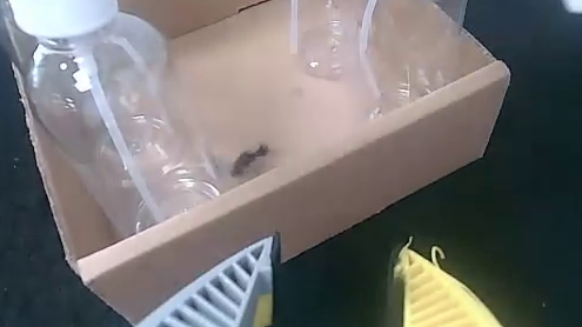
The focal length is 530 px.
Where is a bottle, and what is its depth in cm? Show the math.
Position in the image: (93, 77)
Edge pixels: (31, 65), (145, 21)
Size in the image = sqrt((145 - 31)^2 + (65 - 21)^2) = 122 px
True size ≈ 3.0 cm
Distance = focal length * true size / size in the image = 530 * 3.0 / 122 = 13.0 cm
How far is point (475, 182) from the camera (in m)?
0.230
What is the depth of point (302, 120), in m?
0.251
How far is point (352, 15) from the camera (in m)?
0.273
